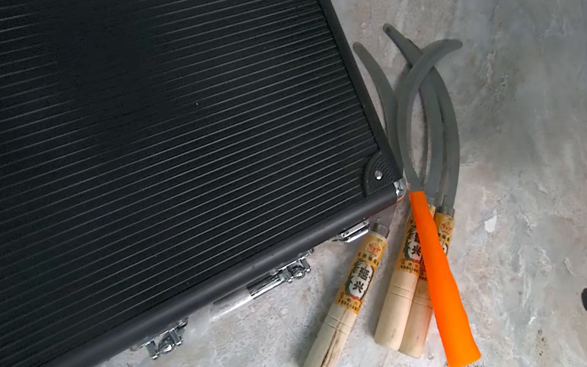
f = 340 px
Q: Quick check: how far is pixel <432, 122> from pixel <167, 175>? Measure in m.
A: Around 0.240 metres, point to point.
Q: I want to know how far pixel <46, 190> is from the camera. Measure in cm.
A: It's 21.3 centimetres away.
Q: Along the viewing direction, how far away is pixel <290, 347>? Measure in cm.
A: About 27.7 centimetres from the camera.
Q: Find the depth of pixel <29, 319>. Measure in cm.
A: It's about 20.1 centimetres away.
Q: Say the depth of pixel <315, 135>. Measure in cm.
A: Approximately 24.3 centimetres.
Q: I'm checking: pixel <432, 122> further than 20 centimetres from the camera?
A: yes
